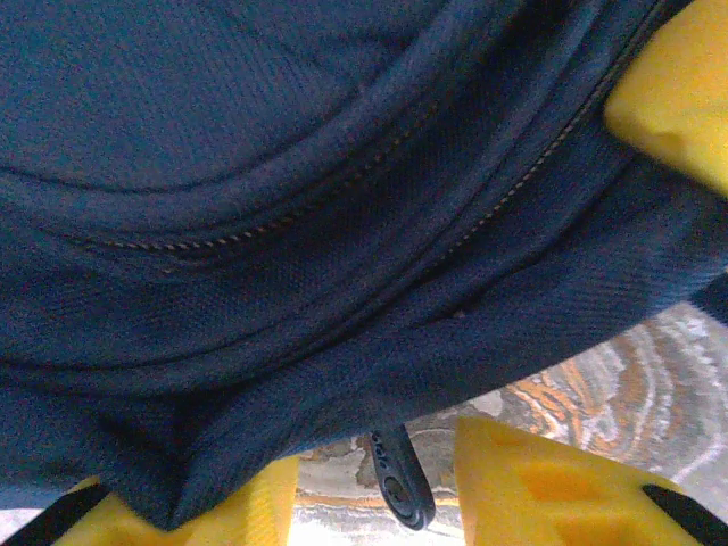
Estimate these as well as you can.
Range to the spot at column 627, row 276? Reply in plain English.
It's about 7 cm away.
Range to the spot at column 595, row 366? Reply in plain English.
It's about 11 cm away.
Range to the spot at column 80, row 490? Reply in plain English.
It's about 6 cm away.
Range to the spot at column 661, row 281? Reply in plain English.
It's about 7 cm away.
